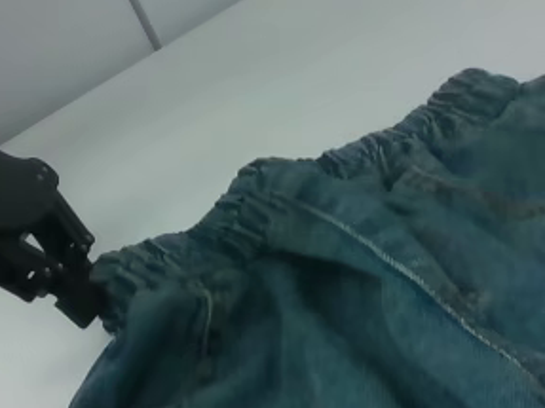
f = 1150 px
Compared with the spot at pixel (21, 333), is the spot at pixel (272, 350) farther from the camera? No.
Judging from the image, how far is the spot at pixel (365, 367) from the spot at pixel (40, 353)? 19.4 cm.
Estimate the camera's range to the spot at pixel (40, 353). 56.6 cm.
